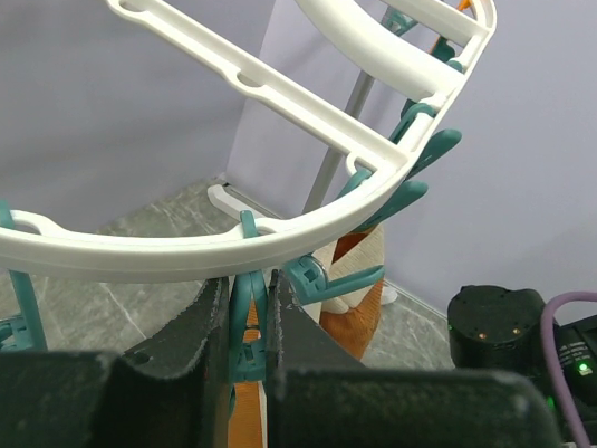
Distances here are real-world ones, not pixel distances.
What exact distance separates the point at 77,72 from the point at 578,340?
1.745 ft

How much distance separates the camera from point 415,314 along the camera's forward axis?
0.74 meters

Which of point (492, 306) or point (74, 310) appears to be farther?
point (74, 310)

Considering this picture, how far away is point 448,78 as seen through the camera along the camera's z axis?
0.707 ft

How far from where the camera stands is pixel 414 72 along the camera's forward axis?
0.22 m

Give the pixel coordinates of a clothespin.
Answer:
(248, 320)

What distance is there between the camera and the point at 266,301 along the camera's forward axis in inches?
4.37

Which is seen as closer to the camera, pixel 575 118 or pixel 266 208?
pixel 575 118

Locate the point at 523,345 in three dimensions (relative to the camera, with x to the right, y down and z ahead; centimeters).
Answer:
(14.8, 8.0, 29.3)

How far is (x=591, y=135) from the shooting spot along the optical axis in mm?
629

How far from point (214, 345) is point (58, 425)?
5.3 cm

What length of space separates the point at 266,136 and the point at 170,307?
415 mm

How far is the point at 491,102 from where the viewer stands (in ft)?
2.18

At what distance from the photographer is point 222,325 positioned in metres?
0.09

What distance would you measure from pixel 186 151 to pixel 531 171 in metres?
0.55

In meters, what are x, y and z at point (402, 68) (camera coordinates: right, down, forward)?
(0.050, -0.076, 0.216)

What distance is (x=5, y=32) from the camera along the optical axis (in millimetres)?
382

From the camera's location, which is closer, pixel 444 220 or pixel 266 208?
pixel 444 220
